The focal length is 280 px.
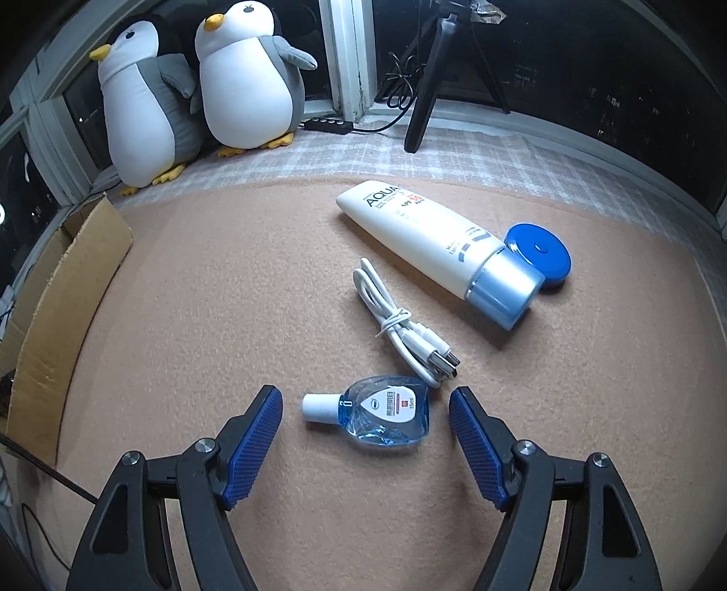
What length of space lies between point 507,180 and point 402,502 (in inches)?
10.72

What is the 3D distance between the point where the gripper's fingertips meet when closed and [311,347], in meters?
0.04

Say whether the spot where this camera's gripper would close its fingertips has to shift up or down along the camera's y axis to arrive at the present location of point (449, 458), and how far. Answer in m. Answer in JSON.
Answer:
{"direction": "down", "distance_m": 0.030}

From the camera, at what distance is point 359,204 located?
0.18m

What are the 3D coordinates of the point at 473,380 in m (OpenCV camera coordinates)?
(0.054, 0.033, 0.131)

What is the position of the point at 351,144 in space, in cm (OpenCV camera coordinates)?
(-1.5, -18.9, 26.8)

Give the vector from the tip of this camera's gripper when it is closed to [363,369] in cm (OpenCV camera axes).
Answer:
(-0.2, -1.0, 1.0)

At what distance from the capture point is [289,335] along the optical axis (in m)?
0.15

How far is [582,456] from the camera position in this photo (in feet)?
0.33

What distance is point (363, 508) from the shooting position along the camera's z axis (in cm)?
10.4

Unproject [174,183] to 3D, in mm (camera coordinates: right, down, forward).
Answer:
(-257, -178, 282)

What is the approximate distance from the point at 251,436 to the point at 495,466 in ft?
0.25

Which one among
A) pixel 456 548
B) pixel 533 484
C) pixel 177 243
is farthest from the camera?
pixel 177 243

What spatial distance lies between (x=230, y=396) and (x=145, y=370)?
77 millimetres

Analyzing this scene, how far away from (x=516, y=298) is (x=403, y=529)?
0.395ft

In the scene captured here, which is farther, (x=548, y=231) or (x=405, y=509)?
(x=548, y=231)

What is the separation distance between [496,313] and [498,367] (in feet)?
0.10

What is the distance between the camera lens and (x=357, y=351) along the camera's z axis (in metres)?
0.14

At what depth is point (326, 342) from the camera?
0.486 ft

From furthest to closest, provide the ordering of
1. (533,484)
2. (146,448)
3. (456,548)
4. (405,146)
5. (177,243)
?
(405,146), (177,243), (146,448), (456,548), (533,484)

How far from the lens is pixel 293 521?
10.2 centimetres

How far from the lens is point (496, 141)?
0.891ft

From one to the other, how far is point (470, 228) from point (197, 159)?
394 millimetres

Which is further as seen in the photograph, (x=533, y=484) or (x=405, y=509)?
(x=405, y=509)

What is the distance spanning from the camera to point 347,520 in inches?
4.00

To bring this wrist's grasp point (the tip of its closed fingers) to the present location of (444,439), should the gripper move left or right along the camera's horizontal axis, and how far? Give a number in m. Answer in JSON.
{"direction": "right", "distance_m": 0.036}

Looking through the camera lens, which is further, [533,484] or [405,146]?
[405,146]
